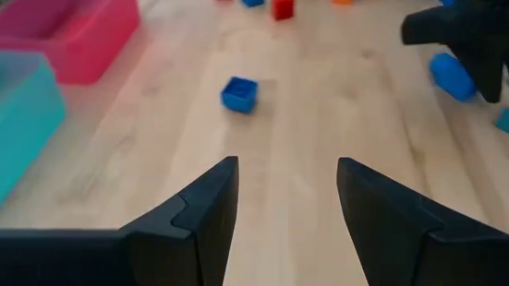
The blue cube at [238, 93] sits 0.227m from the gripper's fingertips.
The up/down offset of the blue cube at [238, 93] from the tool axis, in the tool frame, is 0.026m down.
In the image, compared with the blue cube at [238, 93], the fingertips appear lower.
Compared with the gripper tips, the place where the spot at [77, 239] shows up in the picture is lower.
